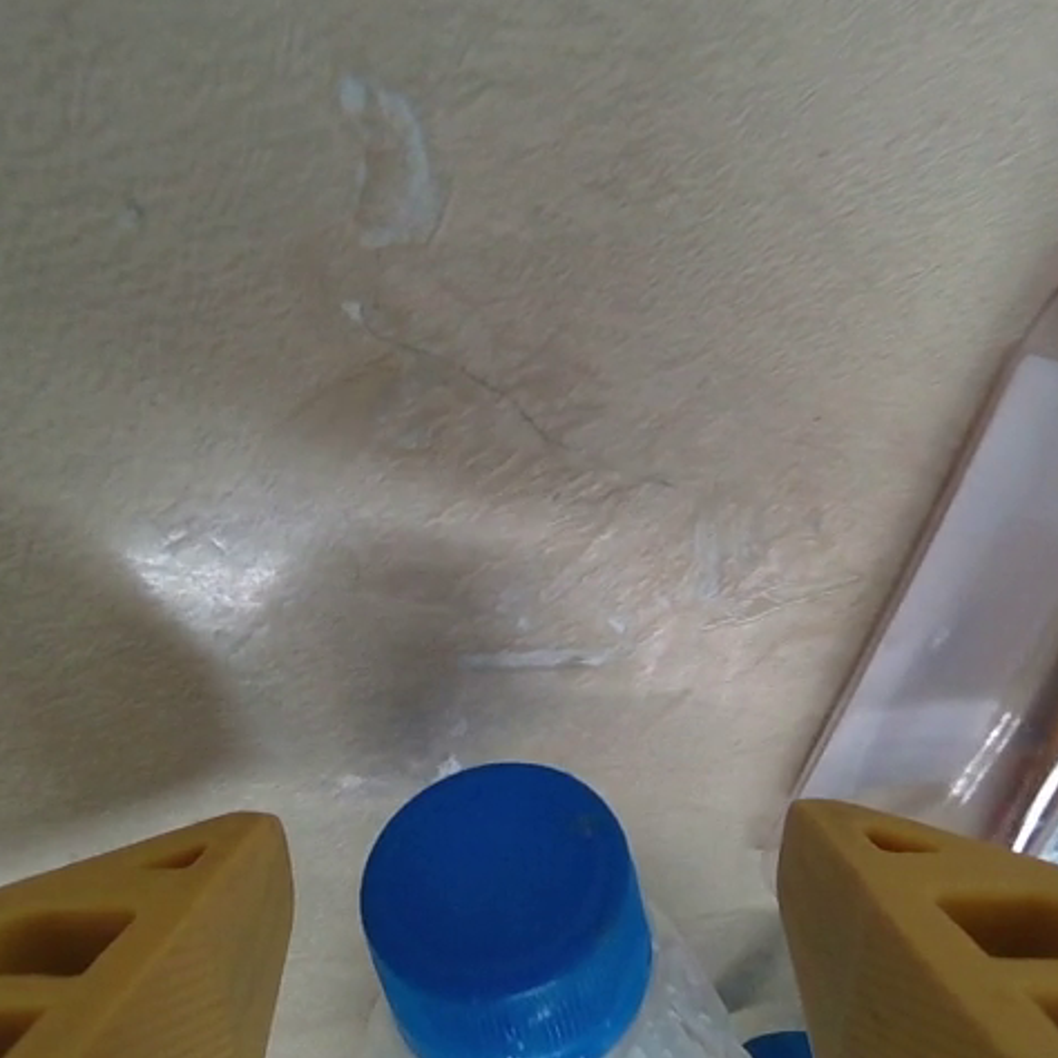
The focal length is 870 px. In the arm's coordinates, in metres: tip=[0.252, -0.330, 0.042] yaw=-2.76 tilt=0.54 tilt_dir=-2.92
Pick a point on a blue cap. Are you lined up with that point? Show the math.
Blue cap: at (501, 905)
Spot straight below the gripper: (527, 843)
Offset right in the picture ≈ -0.006 m
Offset up in the picture ≈ -0.001 m
Picture right, in the arm's axes = (cos(yaw), sin(yaw)) = (cos(-2.76), sin(-2.76)) = (-0.928, -0.372)
Picture up, in the arm's axes = (-sin(yaw), cos(yaw)) = (0.372, -0.928)
Move = offset right * picture right + offset up * picture up = -0.006 * (-0.928, -0.372) + (-0.001) * (0.372, -0.928) = (0.005, 0.003) m
Goal = tip + move = (0.252, -0.330) + (0.005, 0.003) = (0.257, -0.327) m
Length of the move = sqrt(0.005^2 + 0.003^2) = 0.006 m
Lined up (within 0.02 m)? 0.006 < 0.02, so yes
